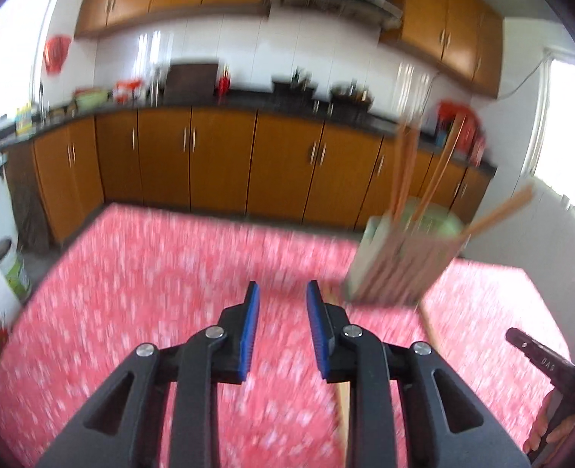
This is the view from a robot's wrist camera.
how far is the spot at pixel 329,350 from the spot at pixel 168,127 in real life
1.481 m
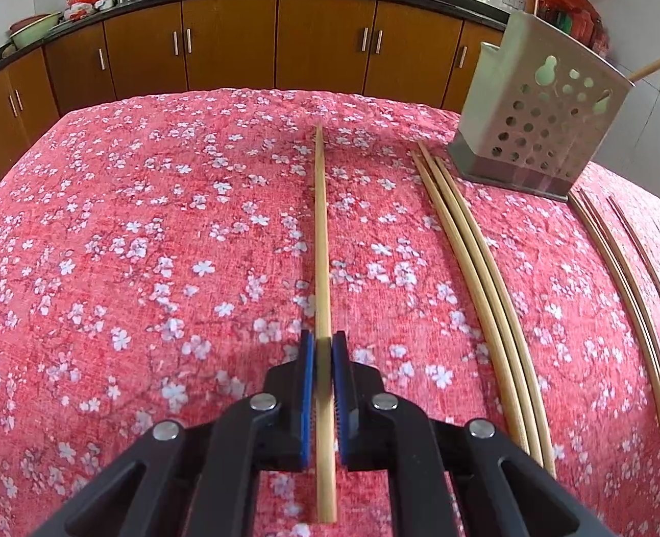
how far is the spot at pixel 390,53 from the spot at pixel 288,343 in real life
1.354 m
